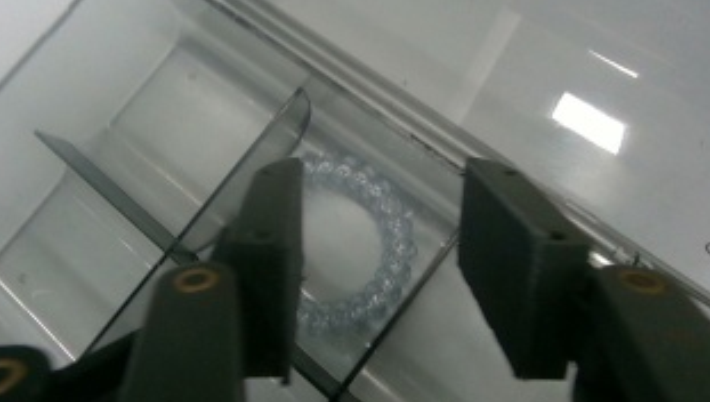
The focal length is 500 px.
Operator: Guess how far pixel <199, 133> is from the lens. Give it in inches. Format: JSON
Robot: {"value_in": 6}
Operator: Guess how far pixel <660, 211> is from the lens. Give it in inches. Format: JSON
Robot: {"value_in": 6}
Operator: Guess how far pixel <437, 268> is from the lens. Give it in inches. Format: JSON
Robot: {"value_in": 6}
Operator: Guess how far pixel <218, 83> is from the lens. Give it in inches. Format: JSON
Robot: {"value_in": 7}
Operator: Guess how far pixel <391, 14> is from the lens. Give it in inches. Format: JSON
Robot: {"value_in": 7}
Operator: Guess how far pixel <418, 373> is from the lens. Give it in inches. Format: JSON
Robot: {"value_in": 6}
